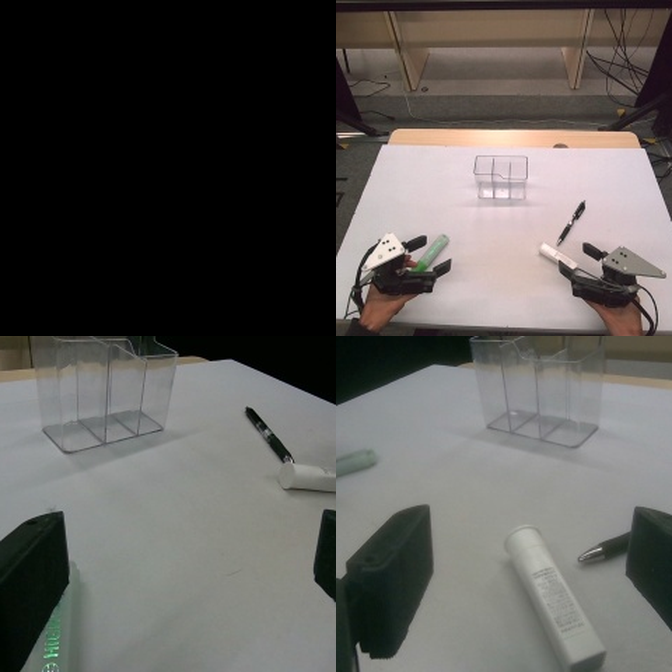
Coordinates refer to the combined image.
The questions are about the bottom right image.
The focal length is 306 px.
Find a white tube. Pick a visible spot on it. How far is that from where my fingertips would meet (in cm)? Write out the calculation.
Where the fingertips would meet: at (526, 521), depth ≈ 11.2 cm
White tube: at (556, 602), depth ≈ 15.9 cm
Ahead = object depth − fingertip depth = 15.9 − 11.2 = 4.7 cm
Right of the fingertips ≈ 2.0 cm
Down from the fingertips ≈ 4.5 cm
Total distance = √(ahead² + right² + down²) = √(4.7² + 2.0² + 4.5²) = 6.8 cm
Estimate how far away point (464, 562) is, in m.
0.22
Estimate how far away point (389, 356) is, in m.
0.82
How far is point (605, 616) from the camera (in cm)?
17.3
